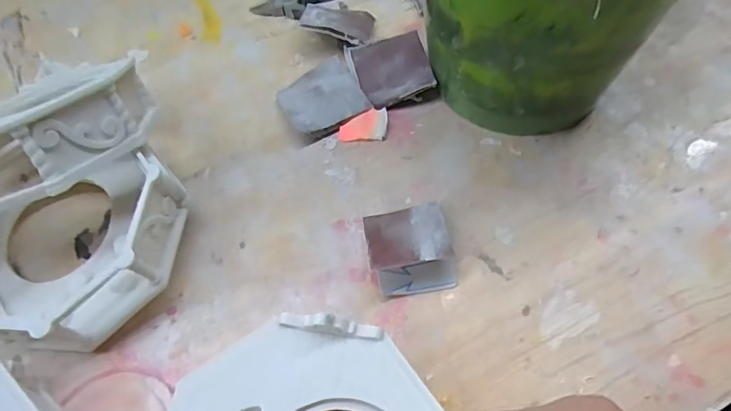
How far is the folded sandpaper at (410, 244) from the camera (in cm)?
27.2
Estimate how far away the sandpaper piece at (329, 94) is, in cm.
33.4
